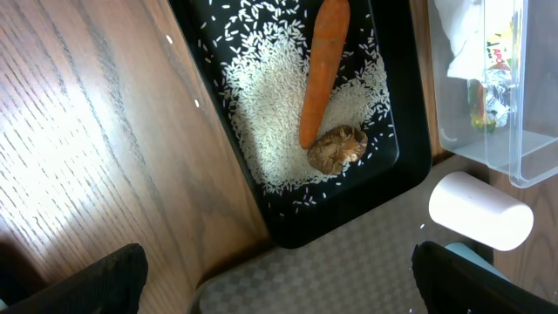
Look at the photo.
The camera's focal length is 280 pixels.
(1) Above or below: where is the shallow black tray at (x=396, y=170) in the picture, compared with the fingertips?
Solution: above
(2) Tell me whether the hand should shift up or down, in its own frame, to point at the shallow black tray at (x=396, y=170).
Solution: down
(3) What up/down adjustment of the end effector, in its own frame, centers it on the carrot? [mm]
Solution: 77 mm up
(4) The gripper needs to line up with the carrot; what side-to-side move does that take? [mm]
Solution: 44 mm right
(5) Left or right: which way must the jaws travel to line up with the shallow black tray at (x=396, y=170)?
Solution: right
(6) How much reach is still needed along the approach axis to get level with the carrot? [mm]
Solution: 193 mm
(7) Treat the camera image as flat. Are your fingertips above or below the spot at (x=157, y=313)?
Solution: above
